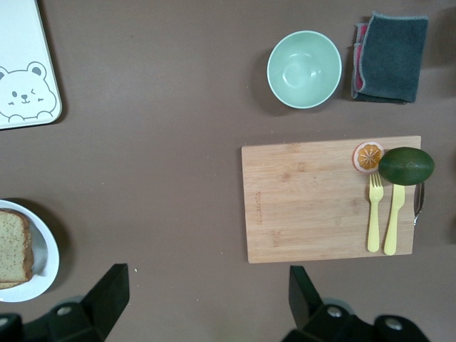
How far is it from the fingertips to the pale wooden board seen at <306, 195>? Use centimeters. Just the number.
39.2
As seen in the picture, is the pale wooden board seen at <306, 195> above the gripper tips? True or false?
true
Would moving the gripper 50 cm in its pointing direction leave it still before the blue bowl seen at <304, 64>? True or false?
false
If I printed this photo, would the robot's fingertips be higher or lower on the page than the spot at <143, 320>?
higher
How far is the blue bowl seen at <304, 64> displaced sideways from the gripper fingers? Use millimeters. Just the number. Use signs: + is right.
143
